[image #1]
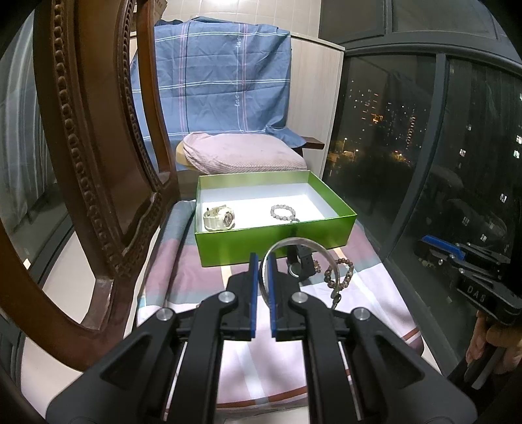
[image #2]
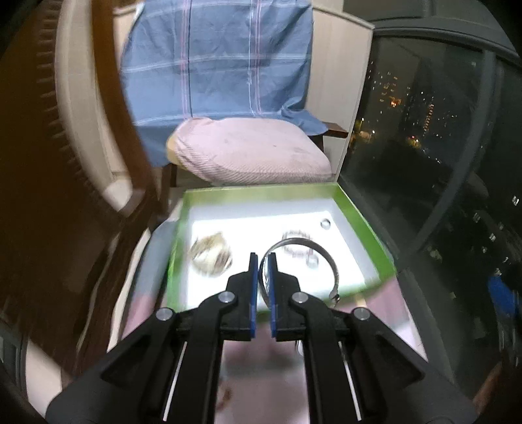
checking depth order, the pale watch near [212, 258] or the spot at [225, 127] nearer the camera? pale watch near [212, 258]
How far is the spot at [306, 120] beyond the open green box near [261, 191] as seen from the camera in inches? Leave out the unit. 19.6
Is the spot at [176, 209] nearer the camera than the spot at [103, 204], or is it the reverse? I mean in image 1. spot at [103, 204]
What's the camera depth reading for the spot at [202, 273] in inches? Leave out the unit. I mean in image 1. 11.6
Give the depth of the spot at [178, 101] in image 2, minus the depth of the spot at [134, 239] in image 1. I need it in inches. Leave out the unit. 22.0
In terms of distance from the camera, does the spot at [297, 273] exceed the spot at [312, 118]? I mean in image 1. no
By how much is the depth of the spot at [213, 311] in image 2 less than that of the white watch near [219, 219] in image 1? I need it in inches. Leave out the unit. 11.7
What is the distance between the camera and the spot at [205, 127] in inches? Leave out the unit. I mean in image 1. 39.2
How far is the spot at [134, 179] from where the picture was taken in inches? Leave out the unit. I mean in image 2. 10.2
